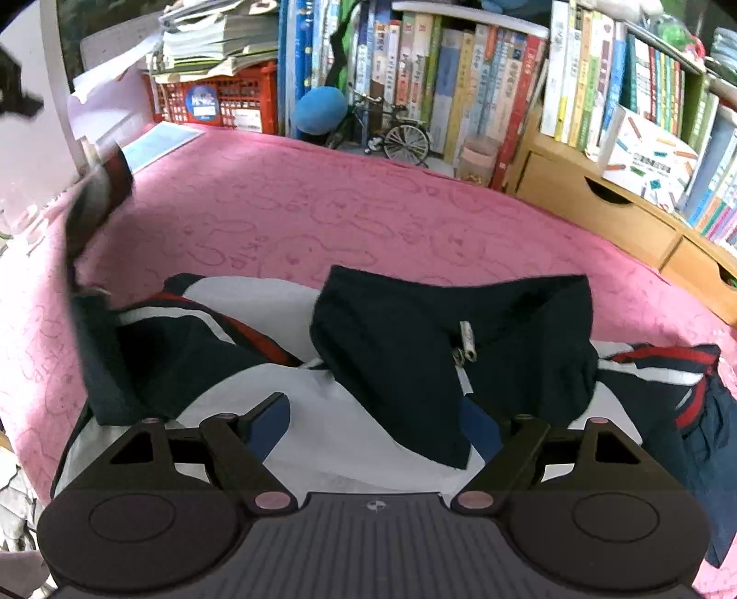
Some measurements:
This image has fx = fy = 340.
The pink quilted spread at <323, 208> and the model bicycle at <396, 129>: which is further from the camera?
The model bicycle

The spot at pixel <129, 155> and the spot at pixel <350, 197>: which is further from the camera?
The spot at pixel <129, 155>

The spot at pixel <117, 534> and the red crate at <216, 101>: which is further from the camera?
The red crate at <216, 101>

